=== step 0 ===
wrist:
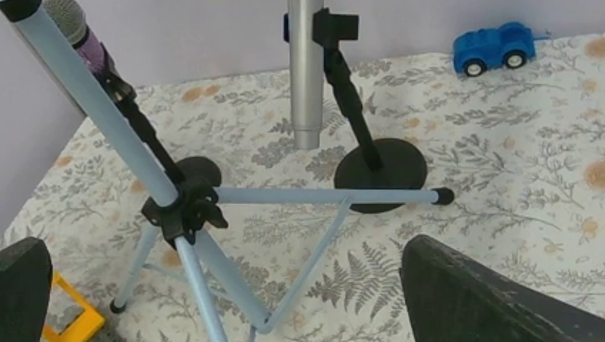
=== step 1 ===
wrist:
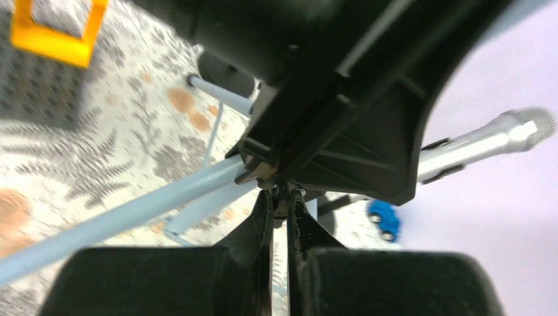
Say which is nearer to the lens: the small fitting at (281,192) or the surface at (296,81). the surface at (296,81)
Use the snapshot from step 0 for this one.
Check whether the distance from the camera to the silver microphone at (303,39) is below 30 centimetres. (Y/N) N
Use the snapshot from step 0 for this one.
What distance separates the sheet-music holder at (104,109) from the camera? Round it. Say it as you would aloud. forty-one centimetres
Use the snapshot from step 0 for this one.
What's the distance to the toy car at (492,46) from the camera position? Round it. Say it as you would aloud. eighty centimetres
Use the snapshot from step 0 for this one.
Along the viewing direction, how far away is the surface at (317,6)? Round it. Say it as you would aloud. fifty-nine centimetres
